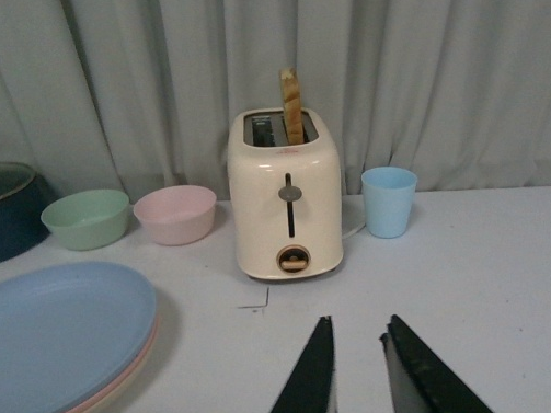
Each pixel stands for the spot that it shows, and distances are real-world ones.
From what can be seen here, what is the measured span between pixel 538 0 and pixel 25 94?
71.6 centimetres

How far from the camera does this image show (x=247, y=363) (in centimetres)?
42.9

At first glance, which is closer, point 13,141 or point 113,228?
point 113,228

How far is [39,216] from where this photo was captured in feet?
2.20

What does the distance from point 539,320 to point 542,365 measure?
46.1 cm

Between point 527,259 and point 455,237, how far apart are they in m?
0.10

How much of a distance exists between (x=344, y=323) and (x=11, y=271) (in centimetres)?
46.2

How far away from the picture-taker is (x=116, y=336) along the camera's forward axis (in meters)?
0.47

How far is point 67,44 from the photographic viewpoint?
618mm

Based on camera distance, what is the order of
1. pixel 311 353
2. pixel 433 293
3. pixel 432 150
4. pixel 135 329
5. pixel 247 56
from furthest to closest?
pixel 432 150, pixel 247 56, pixel 433 293, pixel 135 329, pixel 311 353

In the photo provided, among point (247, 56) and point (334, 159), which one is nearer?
point (334, 159)

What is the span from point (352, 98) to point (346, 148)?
0.08 m

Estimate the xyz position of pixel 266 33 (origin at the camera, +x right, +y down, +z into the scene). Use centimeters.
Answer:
(-1.1, -23.4, 60.2)

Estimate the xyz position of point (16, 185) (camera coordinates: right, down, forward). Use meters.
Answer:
(-0.363, -0.028, 0.638)

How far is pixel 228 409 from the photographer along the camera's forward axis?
1.256 feet

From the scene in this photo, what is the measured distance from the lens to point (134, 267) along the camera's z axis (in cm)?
60.1

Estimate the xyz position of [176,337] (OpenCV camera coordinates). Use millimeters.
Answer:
(-106, 142, 471)

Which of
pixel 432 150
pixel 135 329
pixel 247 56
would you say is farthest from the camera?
pixel 432 150

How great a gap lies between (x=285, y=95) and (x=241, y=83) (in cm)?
13.9

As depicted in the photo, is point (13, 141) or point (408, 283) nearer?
point (408, 283)

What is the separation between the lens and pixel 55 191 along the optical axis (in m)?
0.74

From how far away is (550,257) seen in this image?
0.56m

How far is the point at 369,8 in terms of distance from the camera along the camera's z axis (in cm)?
58.9
